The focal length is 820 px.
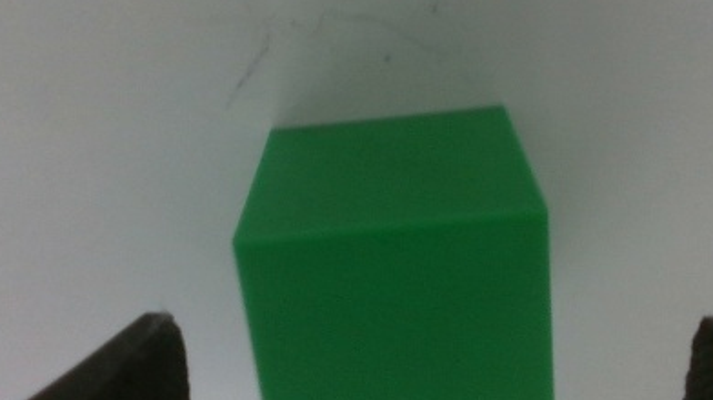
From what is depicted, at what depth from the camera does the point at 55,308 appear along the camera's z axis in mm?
184

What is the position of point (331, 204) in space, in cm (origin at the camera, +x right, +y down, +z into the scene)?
(-0.4, 0.1, 13.1)

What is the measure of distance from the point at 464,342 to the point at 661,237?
6.8 cm

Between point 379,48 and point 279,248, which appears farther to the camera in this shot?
point 379,48

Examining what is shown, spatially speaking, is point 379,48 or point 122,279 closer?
point 379,48

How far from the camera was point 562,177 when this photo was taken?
17.0cm

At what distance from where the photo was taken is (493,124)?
0.16 meters

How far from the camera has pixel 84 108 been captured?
6.51 inches

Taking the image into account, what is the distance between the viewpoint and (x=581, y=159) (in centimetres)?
16.9

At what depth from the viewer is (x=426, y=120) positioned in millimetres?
162

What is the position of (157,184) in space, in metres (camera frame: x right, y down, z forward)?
(-0.041, -0.003, 0.172)

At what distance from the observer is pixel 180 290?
18.3 cm

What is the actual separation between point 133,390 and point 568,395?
0.12 metres

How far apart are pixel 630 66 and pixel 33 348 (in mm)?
142

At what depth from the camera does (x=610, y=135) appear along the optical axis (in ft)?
0.55

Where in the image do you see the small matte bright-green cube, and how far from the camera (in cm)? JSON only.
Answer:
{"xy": [395, 291], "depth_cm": 12.6}

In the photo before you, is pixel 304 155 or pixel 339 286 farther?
pixel 304 155

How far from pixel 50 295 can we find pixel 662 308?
13.5 cm
